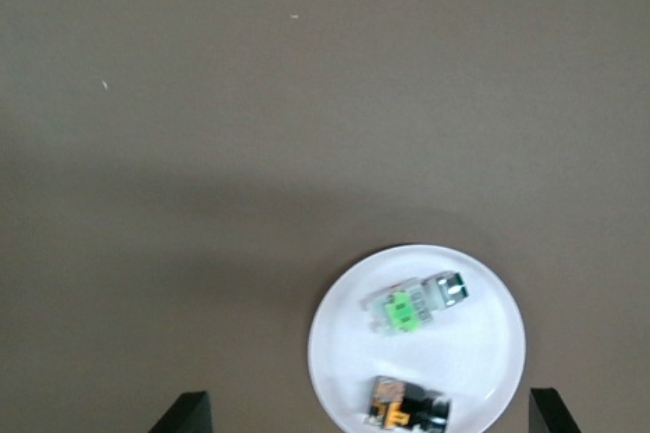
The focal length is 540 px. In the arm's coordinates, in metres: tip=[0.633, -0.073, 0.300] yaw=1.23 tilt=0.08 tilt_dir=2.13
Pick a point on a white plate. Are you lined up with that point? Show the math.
White plate: pixel (468, 355)
Going straight down, the gripper lands at: (371, 257)
Error right in the image ~ 0.084 m
Error up in the image ~ -0.092 m
Image right, in the arm's axes = (cos(yaw), sin(yaw)) = (cos(1.23), sin(1.23)) = (0.334, 0.942)
Image up, in the arm's axes = (-sin(yaw), cos(yaw)) = (-0.942, 0.334)
Move = error right * image right + error up * image up = 0.084 * (0.334, 0.942) + (-0.092) * (-0.942, 0.334) = (0.115, 0.048) m
Goal = tip + move = (0.633, -0.073) + (0.115, 0.048) = (0.748, -0.025) m
Distance to move = sqrt(0.115**2 + 0.048**2) = 0.125 m
Lined up (within 0.02 m)? 0.125 >= 0.02, so no
